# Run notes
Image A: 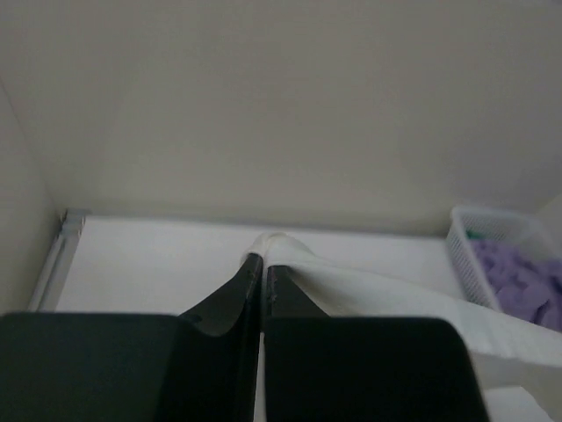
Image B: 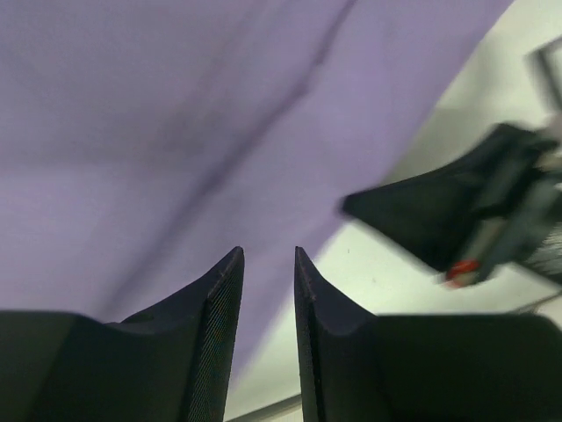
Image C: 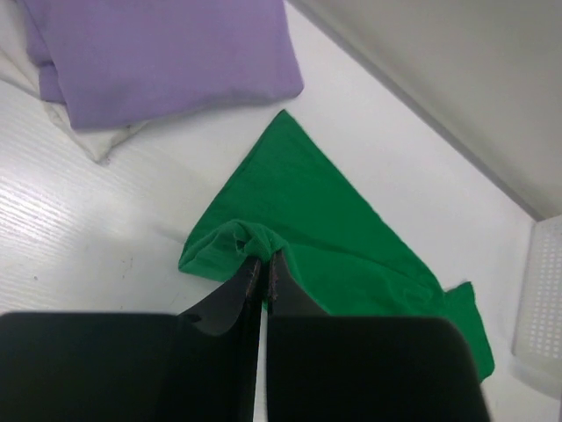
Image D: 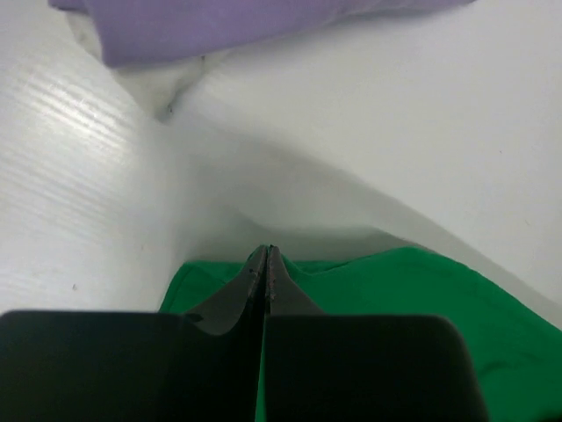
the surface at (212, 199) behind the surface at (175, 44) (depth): 6.7 cm
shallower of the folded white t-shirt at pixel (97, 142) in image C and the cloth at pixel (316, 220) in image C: the folded white t-shirt
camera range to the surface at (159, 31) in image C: 29.2 cm
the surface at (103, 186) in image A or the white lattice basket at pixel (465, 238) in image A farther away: the white lattice basket at pixel (465, 238) in image A
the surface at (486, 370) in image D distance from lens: 34.0 cm
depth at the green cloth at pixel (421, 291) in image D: 29.0 cm
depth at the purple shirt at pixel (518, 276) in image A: 76.0 cm
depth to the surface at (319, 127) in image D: 22.6 cm
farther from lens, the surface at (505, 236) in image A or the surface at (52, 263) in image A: the surface at (505, 236) in image A
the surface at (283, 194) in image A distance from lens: 77.3 cm
